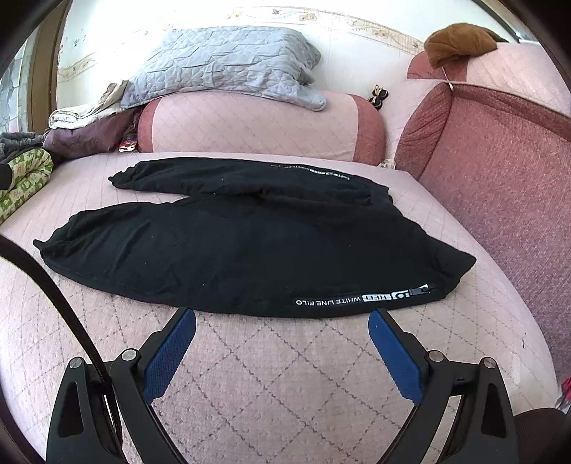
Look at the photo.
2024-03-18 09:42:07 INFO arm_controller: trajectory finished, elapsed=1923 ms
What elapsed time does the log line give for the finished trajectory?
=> The log line gives an elapsed time of 1923 ms.
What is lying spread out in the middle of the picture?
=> A black long-sleeved garment
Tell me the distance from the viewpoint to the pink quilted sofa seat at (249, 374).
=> 12.6 cm
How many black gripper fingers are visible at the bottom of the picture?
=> Two
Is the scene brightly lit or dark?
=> Brightly lit
